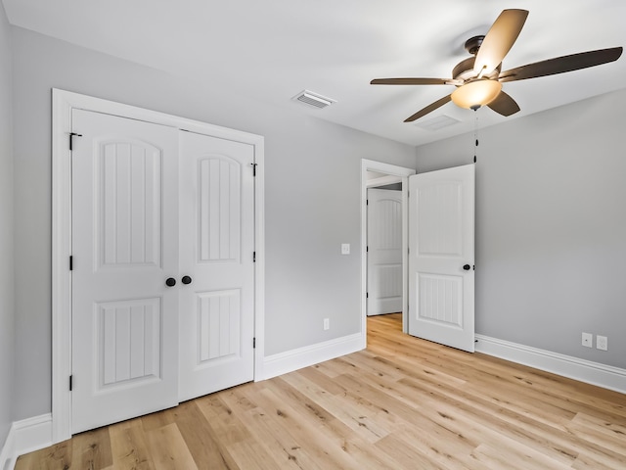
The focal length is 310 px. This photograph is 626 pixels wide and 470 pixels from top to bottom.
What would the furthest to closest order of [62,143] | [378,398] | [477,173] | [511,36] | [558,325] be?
[477,173] → [558,325] → [378,398] → [62,143] → [511,36]

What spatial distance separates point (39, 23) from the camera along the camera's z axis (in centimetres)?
185

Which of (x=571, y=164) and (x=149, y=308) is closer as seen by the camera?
(x=149, y=308)

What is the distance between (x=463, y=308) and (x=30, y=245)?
3885mm

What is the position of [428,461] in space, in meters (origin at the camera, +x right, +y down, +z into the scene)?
(0.66, 1.29, 1.79)

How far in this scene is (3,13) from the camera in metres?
1.71

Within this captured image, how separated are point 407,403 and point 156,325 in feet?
6.52

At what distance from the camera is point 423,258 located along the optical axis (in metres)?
3.99

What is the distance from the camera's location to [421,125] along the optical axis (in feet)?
11.3

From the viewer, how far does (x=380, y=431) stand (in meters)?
2.07

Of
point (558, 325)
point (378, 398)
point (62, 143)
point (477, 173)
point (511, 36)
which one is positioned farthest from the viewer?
point (477, 173)

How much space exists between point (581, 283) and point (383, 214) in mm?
2938

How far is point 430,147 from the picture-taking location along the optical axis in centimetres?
410

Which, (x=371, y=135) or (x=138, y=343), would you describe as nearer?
(x=138, y=343)

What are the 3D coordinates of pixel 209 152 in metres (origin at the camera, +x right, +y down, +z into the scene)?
(-0.84, -0.67, 2.55)

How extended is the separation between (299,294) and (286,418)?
1.13 m

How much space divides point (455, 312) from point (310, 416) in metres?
2.22

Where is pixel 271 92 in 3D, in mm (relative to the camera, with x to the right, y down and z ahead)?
(-358, -1225, 2695)

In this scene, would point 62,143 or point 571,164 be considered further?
point 571,164

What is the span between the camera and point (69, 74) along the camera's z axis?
2.02m

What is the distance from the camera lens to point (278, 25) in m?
1.88

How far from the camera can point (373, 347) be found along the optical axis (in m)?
3.69

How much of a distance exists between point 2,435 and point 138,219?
1344 millimetres
